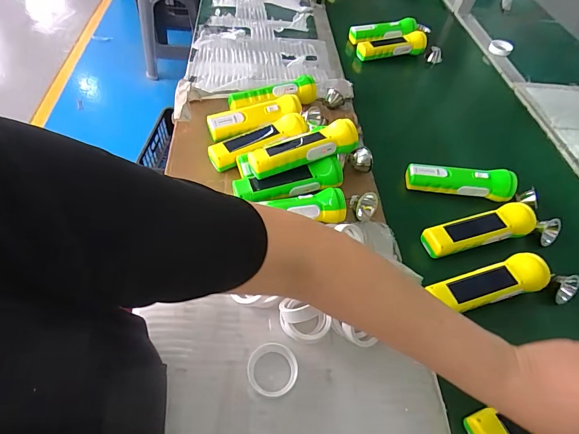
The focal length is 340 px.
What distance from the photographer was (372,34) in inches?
29.88

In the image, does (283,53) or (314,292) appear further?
(283,53)

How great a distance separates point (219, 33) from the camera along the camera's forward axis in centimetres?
73.4

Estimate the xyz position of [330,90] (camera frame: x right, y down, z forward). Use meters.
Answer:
(0.074, -0.231, 0.632)

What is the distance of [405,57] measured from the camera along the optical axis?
2.523 feet

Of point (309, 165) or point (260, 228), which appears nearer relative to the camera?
point (260, 228)

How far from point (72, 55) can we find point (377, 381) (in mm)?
1858

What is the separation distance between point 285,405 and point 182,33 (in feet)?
6.250

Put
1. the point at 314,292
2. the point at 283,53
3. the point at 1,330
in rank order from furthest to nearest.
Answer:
1. the point at 283,53
2. the point at 314,292
3. the point at 1,330

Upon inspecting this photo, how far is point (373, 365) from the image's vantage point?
15.25 inches

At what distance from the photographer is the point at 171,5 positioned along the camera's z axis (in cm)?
152.3

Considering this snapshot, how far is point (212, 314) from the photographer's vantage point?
15.91 inches

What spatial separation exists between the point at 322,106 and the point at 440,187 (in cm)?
26.2

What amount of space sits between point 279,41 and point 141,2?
2.808 ft

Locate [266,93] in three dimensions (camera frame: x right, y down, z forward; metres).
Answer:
(-0.041, -0.213, 0.593)

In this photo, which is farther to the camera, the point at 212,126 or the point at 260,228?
the point at 212,126

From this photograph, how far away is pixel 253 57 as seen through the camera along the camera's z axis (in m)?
0.725

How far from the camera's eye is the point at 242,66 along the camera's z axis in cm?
68.8

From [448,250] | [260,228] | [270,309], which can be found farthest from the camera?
[448,250]

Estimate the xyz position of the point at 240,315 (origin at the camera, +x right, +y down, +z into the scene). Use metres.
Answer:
(-0.059, 0.117, 0.412)

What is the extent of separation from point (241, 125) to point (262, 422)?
0.422m

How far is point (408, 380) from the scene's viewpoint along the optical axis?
38.1 centimetres

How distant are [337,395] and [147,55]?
64.80 inches
